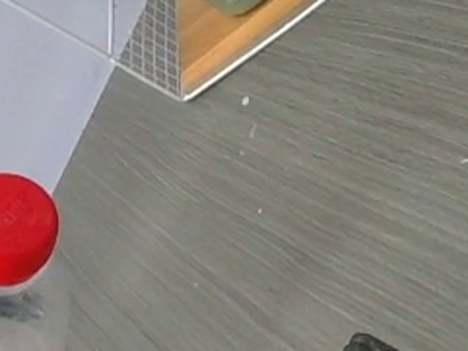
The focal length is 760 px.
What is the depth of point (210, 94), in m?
0.604
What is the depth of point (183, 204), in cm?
59.2
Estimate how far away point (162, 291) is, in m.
0.580
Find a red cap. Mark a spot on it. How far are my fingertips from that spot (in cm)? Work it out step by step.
Where the fingertips would meet: at (112, 343), depth ≈ 14.9 cm
Red cap: at (4, 222), depth ≈ 22.4 cm
Ahead = object depth - fingertip depth = 22.4 - 14.9 = 7.5 cm
Right of the fingertips ≈ -3.3 cm
Down from the fingertips ≈ -2.7 cm
Distance = sqrt(ahead^2 + right^2 + down^2) = sqrt(7.5^2 + (-3.3)^2 + (-2.7)^2) = 8.6 cm
